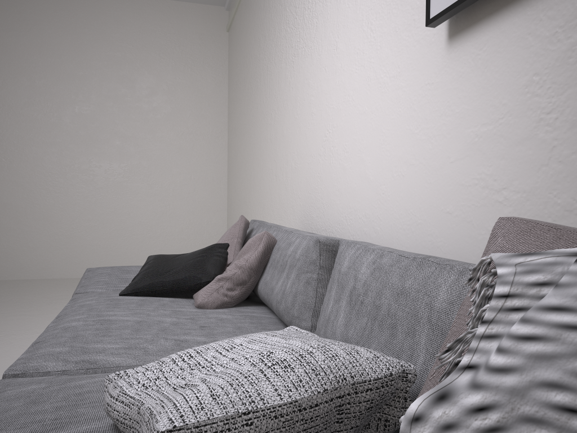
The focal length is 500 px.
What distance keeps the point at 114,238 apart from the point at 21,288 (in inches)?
43.9

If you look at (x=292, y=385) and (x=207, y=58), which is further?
(x=207, y=58)

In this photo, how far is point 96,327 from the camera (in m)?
1.58

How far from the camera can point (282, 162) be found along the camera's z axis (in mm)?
3338

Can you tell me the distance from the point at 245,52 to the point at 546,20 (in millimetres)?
4084

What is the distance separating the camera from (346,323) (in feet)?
3.70

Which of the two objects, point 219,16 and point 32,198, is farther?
point 219,16

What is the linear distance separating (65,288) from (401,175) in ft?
14.2

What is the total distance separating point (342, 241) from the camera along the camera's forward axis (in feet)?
4.60

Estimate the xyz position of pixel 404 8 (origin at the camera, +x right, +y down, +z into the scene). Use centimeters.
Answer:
(32, -70, 166)

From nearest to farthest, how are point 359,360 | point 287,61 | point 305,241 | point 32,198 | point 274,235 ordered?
point 359,360 < point 305,241 < point 274,235 < point 287,61 < point 32,198

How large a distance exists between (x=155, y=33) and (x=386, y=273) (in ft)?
18.3

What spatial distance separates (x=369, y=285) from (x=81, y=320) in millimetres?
1073

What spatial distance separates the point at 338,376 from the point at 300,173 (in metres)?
2.24

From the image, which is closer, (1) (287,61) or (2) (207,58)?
(1) (287,61)

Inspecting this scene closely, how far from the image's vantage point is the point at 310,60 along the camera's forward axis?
8.92 feet

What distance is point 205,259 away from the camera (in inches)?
84.6

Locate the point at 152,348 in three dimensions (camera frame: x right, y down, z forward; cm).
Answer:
(-44, 37, 141)

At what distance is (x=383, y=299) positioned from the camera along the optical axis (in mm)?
1022

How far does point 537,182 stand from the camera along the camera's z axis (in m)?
1.08

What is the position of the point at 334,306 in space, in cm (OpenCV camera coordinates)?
(6, 22, 123)

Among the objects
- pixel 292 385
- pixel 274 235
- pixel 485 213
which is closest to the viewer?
pixel 292 385

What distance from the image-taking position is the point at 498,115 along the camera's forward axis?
1.20 metres
